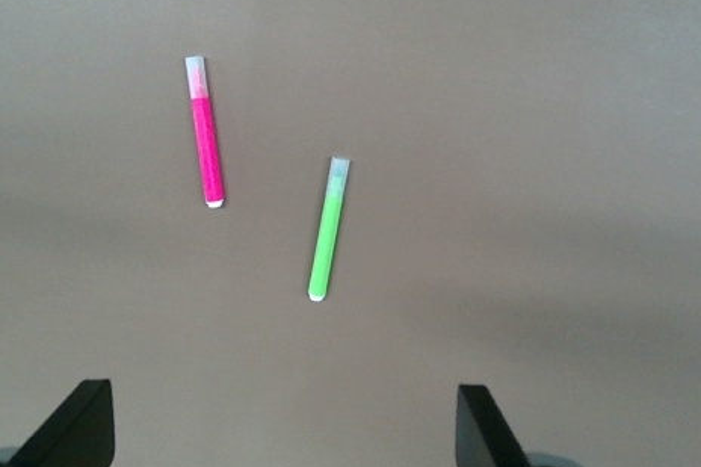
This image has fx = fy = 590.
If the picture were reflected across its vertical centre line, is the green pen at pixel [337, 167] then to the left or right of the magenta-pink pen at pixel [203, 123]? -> Left
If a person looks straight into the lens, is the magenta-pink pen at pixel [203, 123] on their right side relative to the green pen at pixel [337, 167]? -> Yes
